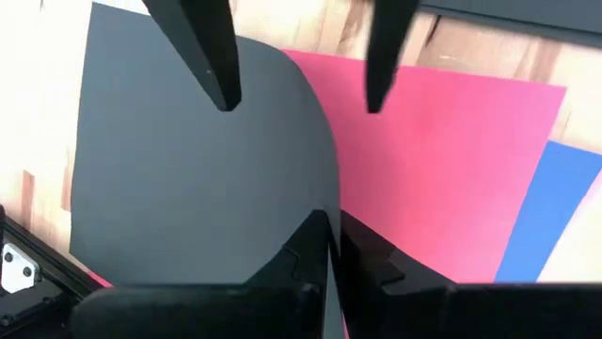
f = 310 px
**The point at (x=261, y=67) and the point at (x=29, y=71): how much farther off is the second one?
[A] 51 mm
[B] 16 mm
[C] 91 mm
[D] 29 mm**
[C]

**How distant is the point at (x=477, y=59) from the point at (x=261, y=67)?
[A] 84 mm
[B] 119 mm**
[B]

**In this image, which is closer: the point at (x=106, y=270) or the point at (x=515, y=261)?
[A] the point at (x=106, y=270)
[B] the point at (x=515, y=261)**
[B]

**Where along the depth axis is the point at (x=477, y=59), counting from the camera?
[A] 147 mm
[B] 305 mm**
[A]

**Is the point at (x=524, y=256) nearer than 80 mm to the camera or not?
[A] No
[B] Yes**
[A]

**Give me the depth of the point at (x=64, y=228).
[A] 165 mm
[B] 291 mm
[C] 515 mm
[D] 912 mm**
[B]

